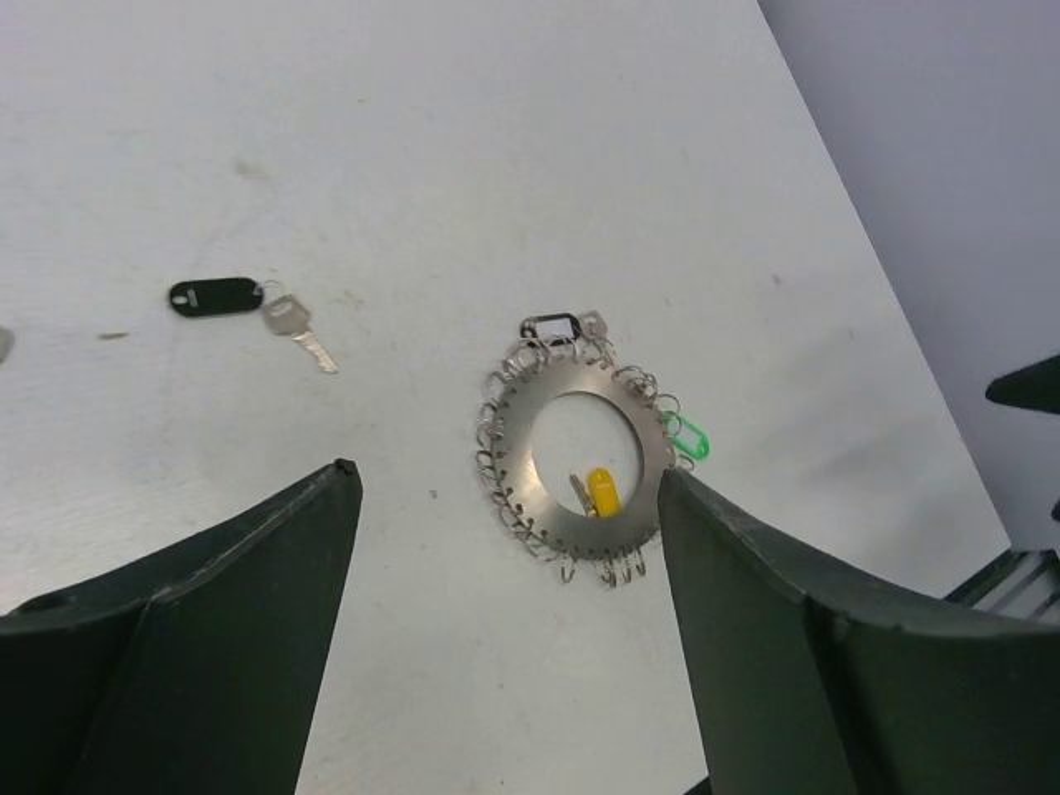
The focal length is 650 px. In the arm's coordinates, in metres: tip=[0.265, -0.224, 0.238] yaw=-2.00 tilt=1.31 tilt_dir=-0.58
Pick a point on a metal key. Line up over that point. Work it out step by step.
Metal key: at (285, 315)
Where the gripper would land: (310, 582)
Gap right in the image ≈ -0.033 m
Gap up in the image ≈ 0.145 m
Image right, in the arm's axes = (cos(yaw), sin(yaw)) = (cos(-2.00), sin(-2.00)) = (-0.416, -0.909)
Image up, in the arm's axes = (-sin(yaw), cos(yaw)) = (0.909, -0.416)
Move = gap right × image right + gap up × image up = -0.033 × (-0.416, -0.909) + 0.145 × (0.909, -0.416) = (0.146, -0.030) m
Target = tip + move = (0.265, -0.224) + (0.146, -0.030) = (0.411, -0.254) m
Distance to move = √(0.146² + (-0.030)²) = 0.149 m
Already lined up (within 0.02 m)? 0.149 ≥ 0.02, so no
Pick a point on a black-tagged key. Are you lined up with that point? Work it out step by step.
Black-tagged key: at (207, 297)
Where the gripper would land: (310, 582)
Gap right in the image ≈ -0.074 m
Gap up in the image ≈ 0.143 m
Image right, in the arm's axes = (cos(yaw), sin(yaw)) = (cos(-2.00), sin(-2.00)) = (-0.416, -0.909)
Image up, in the arm's axes = (-sin(yaw), cos(yaw)) = (0.909, -0.416)
Move = gap right × image right + gap up × image up = -0.074 × (-0.416, -0.909) + 0.143 × (0.909, -0.416) = (0.161, 0.008) m
Target = tip + move = (0.265, -0.224) + (0.161, 0.008) = (0.426, -0.216) m
Distance to move = √(0.161² + 0.008²) = 0.161 m
Lined up (within 0.02 m)? 0.161 ≥ 0.02, so no
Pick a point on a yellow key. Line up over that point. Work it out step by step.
Yellow key: at (602, 484)
Where the gripper would land: (310, 582)
Gap right in the image ≈ 0.177 m
Gap up in the image ≈ 0.074 m
Image right, in the arm's axes = (cos(yaw), sin(yaw)) = (cos(-2.00), sin(-2.00)) = (-0.416, -0.909)
Image up, in the arm's axes = (-sin(yaw), cos(yaw)) = (0.909, -0.416)
Move = gap right × image right + gap up × image up = 0.177 × (-0.416, -0.909) + 0.074 × (0.909, -0.416) = (-0.006, -0.192) m
Target = tip + move = (0.265, -0.224) + (-0.006, -0.192) = (0.259, -0.416) m
Distance to move = √((-0.006)² + (-0.192)²) = 0.192 m
Already lined up (within 0.02 m)? 0.192 ≥ 0.02, so no
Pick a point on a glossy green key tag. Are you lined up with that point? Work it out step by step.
Glossy green key tag: at (689, 439)
Where the gripper would land: (310, 582)
Gap right in the image ≈ 0.257 m
Gap up in the image ≈ 0.120 m
Image right, in the arm's axes = (cos(yaw), sin(yaw)) = (cos(-2.00), sin(-2.00)) = (-0.416, -0.909)
Image up, in the arm's axes = (-sin(yaw), cos(yaw)) = (0.909, -0.416)
Move = gap right × image right + gap up × image up = 0.257 × (-0.416, -0.909) + 0.120 × (0.909, -0.416) = (0.002, -0.284) m
Target = tip + move = (0.265, -0.224) + (0.002, -0.284) = (0.267, -0.508) m
Distance to move = √(0.002² + (-0.284)²) = 0.284 m
Lined up (within 0.02 m)? 0.284 ≥ 0.02, so no
